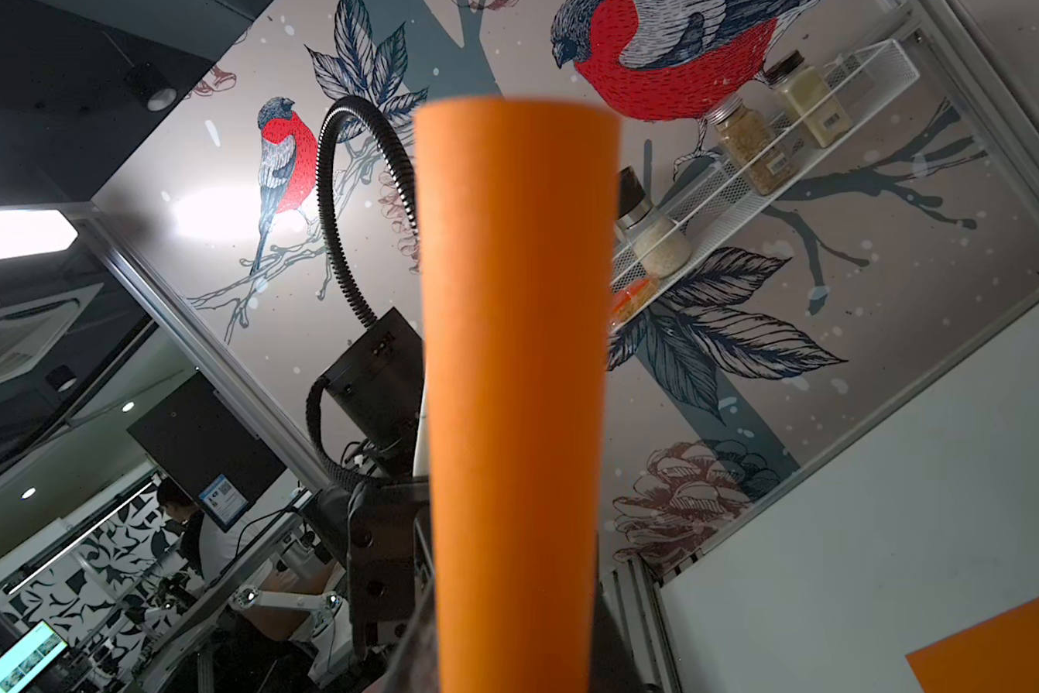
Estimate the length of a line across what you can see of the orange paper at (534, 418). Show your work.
True span ≈ 2.0 cm
Endpoints: (427, 418), (602, 418)
Span in the image = 602 - 427 = 175 px
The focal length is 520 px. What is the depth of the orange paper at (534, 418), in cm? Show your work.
Distance from the camera = focal length * true span / span in the image = 520 * 2.0 / 175 = 5.9 cm
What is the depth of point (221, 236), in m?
0.783
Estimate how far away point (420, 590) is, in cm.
19.9
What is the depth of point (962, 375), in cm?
64.0
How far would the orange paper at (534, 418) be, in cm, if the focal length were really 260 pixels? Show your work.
Distance from the camera = focal length * true span / span in the image = 260 * 2.0 / 175 = 3.0 cm
